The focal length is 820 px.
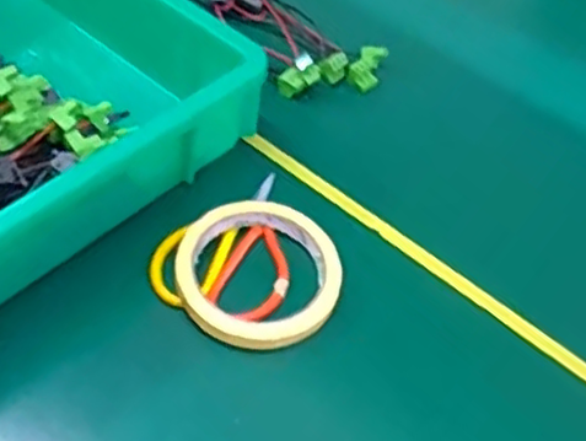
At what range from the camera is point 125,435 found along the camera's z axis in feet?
1.385

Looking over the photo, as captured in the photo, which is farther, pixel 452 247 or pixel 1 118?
pixel 452 247

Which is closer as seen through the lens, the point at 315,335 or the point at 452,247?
the point at 315,335

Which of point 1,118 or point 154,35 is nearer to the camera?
point 1,118

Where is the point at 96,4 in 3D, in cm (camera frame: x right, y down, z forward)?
(-15.1, -16.6, 61.9)

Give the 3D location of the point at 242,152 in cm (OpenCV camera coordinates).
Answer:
(-3.5, -4.6, 56.0)

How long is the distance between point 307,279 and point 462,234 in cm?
37.3

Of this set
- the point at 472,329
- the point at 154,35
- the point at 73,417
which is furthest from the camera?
the point at 154,35

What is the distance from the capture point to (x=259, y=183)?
0.545 metres

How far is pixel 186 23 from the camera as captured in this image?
55.9 centimetres

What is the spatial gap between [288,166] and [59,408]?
223mm

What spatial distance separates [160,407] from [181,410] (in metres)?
0.011

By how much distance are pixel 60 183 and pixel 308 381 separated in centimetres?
17.1

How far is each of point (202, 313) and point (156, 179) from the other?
0.095m

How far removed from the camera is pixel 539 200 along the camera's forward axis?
2.685ft

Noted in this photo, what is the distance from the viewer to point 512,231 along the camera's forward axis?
822 millimetres

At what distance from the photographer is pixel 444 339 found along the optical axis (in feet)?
1.544

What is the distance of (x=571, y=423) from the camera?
17.48 inches

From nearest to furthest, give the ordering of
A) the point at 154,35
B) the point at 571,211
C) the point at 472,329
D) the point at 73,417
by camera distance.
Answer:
the point at 73,417 → the point at 472,329 → the point at 154,35 → the point at 571,211

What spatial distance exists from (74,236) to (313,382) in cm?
16.3

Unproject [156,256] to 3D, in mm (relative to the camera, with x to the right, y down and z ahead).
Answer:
(-83, 22, 494)

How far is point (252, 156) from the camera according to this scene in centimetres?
55.9

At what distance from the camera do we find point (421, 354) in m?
0.465
